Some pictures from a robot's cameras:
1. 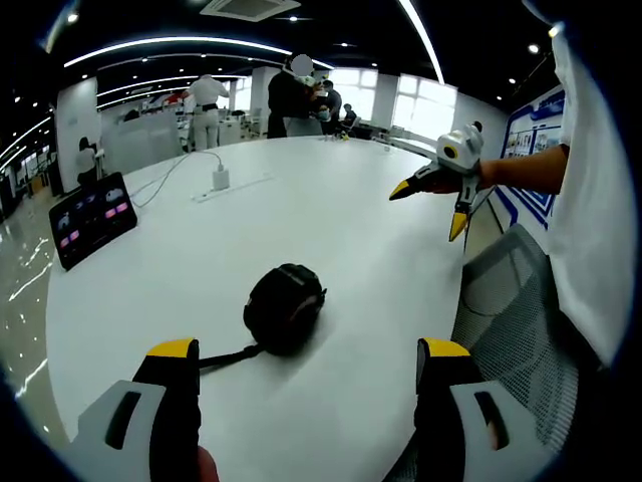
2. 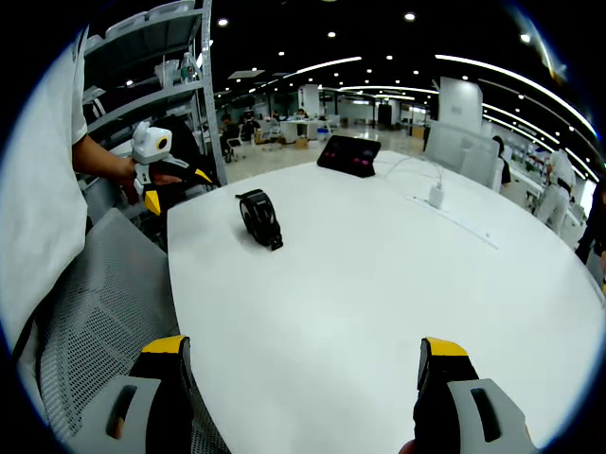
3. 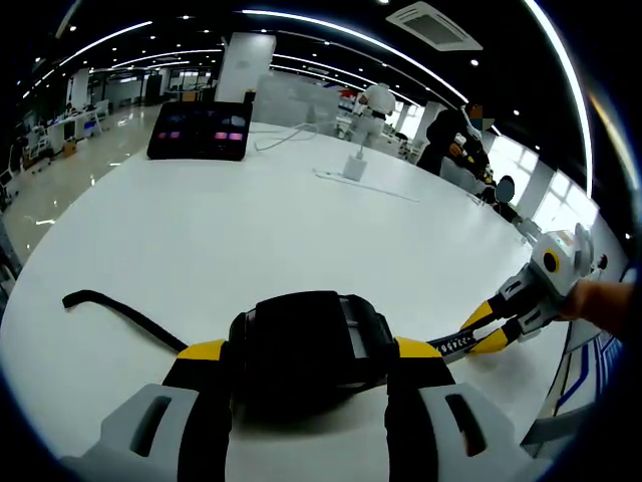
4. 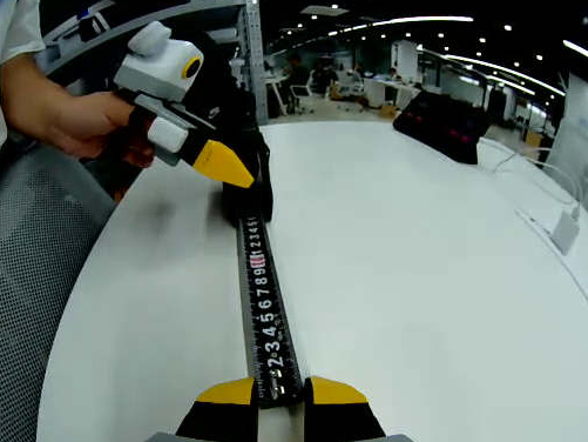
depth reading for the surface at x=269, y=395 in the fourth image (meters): 0.09
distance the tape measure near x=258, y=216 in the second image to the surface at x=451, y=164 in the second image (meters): 1.06
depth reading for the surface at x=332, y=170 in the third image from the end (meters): 0.66
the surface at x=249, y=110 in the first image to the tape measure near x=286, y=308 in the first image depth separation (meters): 4.91
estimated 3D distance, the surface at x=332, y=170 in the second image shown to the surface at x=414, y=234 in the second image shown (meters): 0.41
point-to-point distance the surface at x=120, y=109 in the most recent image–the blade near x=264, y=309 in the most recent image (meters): 0.21
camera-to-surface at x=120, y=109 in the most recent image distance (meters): 0.17
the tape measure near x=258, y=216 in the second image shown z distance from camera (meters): 0.32
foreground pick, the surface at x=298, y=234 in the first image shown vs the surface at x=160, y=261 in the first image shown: surface at x=160, y=261 in the first image shown
